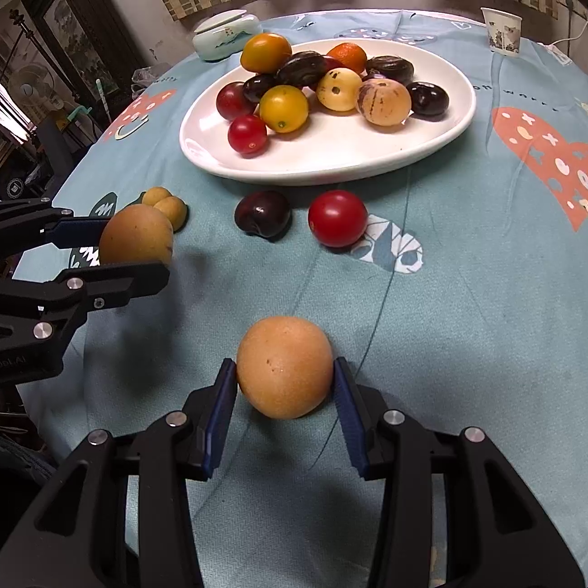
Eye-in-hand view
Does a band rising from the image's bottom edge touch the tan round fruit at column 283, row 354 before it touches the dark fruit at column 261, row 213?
yes
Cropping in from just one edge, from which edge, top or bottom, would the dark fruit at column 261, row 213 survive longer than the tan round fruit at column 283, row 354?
bottom
